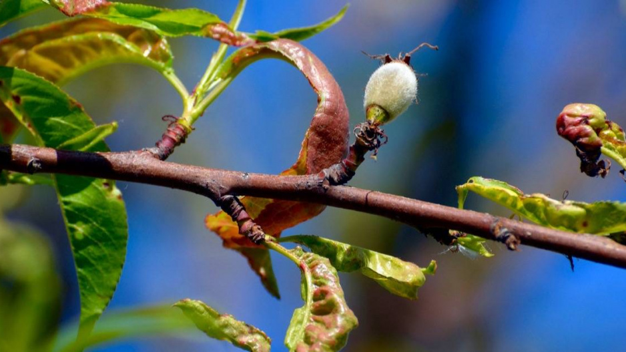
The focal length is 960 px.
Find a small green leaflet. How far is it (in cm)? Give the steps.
Pixel: (370, 264)
Opposite edges: (280, 239), (423, 283)
Apparent size = √((423 − 280)² + (283 − 239)²) = 150 px
True size ≈ 3.0 cm
Depth = focal length × true size ÷ apparent size = 960 × 3.0 ÷ 150 = 19.2 cm
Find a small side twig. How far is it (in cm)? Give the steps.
Pixel: (242, 219)
Opposite edges: (223, 196), (261, 242)
Apparent size = √((261 − 223)² + (242 − 196)²) = 60 px
True size ≈ 1.2 cm
Depth = focal length × true size ÷ apparent size = 960 × 1.2 ÷ 60 = 19.2 cm
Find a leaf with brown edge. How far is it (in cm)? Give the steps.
Pixel: (312, 149)
Opposite edges: (264, 283), (310, 53)
Apparent size = √((310 − 264)² + (283 − 53)²) = 235 px
True size ≈ 4.9 cm
Depth = focal length × true size ÷ apparent size = 960 × 4.9 ÷ 235 = 20.0 cm
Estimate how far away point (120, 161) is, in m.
0.187
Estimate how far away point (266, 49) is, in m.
0.214
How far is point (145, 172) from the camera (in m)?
0.187
